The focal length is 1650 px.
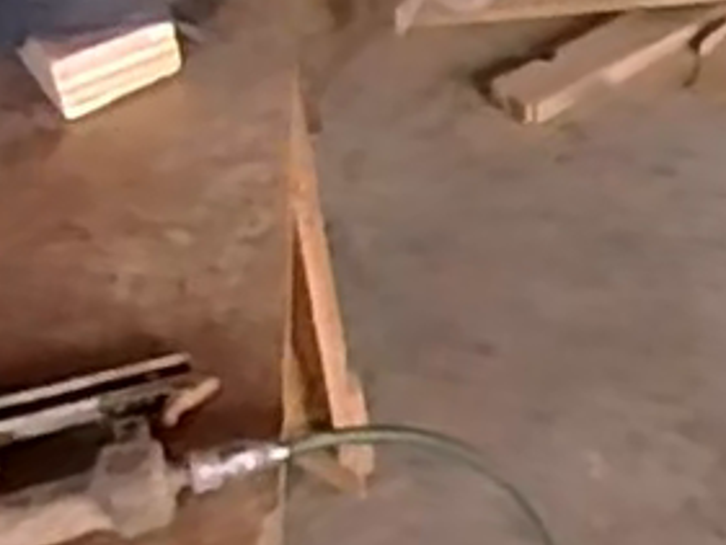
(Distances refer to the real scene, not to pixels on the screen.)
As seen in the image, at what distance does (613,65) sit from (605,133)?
13.0 cm

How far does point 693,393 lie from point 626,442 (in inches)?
4.56

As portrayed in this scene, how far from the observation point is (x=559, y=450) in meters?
1.998

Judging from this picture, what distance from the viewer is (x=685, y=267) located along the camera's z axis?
2.227m

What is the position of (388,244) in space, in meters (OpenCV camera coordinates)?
(0.037, -0.041, 2.371)

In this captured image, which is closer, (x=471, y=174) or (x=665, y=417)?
(x=665, y=417)

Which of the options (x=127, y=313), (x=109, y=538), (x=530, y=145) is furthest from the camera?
(x=530, y=145)

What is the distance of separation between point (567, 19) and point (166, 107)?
1.335 meters

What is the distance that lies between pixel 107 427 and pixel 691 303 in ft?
4.215

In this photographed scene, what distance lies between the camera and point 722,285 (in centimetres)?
218.3

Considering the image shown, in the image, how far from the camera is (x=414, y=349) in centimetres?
217.9

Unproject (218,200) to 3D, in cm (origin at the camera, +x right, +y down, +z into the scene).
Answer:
(-10.9, -5.5, 125.7)

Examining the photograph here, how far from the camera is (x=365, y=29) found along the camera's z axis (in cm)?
249.9

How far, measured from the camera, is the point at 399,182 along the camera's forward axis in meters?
2.474

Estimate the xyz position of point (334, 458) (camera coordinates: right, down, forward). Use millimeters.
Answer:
(-34, 226, 2007)

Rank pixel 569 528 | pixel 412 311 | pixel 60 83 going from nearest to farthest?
pixel 60 83
pixel 569 528
pixel 412 311

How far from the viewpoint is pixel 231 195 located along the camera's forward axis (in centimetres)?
125.8

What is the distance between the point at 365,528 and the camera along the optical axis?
1990 millimetres

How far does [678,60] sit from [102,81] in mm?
1373

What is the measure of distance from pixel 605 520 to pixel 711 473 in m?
0.138

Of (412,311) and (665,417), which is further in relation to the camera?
(412,311)

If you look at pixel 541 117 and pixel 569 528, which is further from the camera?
pixel 541 117

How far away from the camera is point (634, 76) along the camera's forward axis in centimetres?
252.4
